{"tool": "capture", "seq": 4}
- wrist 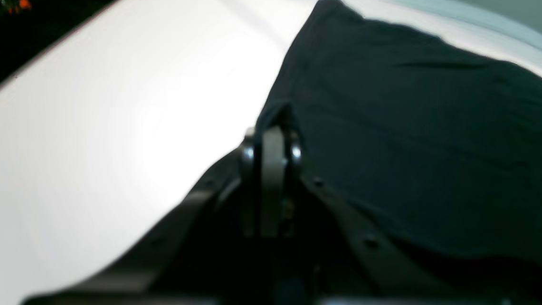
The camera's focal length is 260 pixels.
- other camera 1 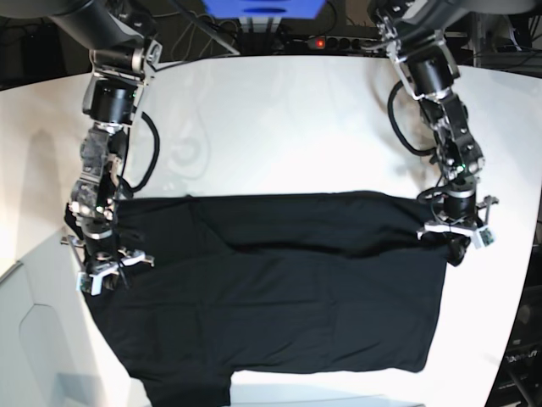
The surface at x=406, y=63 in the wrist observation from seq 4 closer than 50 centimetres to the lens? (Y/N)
Y
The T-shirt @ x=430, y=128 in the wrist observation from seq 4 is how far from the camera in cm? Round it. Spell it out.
Twenty-seven centimetres
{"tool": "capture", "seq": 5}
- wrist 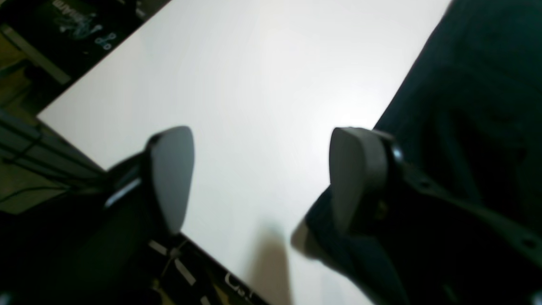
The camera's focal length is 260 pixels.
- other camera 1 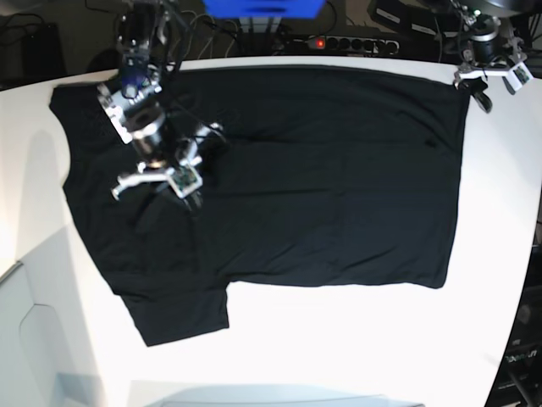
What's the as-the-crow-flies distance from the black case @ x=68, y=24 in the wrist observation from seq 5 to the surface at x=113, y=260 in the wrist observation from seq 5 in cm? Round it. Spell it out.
One hundred fourteen centimetres
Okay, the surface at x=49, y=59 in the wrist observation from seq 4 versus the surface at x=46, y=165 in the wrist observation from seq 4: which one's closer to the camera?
The surface at x=46, y=165 in the wrist observation from seq 4
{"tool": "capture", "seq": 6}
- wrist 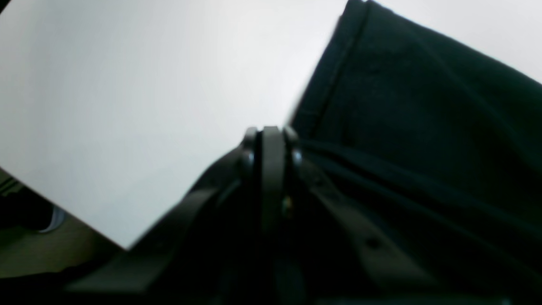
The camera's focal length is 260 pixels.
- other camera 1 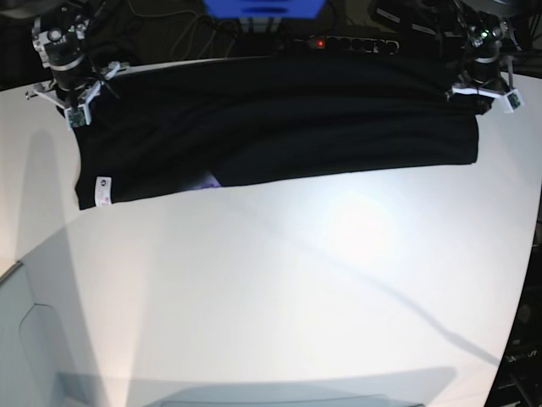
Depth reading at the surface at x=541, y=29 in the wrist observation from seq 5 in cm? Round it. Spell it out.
Twenty-three centimetres
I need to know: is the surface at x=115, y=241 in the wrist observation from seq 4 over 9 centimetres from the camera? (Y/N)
Y
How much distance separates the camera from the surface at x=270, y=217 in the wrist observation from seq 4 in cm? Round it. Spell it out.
Ten centimetres
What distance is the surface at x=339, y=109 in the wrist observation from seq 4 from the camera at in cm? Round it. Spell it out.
Twenty-seven centimetres
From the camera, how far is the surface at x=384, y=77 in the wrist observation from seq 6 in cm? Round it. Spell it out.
Seventeen centimetres
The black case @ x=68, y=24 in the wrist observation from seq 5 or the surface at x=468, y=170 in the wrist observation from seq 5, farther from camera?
The black case @ x=68, y=24 in the wrist observation from seq 5
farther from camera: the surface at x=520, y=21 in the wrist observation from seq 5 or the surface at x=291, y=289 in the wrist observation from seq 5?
The surface at x=520, y=21 in the wrist observation from seq 5
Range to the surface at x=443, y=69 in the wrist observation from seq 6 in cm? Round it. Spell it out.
Sixteen centimetres
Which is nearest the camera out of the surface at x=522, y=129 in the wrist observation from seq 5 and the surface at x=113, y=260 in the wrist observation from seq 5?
The surface at x=113, y=260 in the wrist observation from seq 5
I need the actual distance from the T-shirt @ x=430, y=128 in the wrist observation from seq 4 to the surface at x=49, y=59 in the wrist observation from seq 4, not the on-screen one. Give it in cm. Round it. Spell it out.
Forty-one centimetres
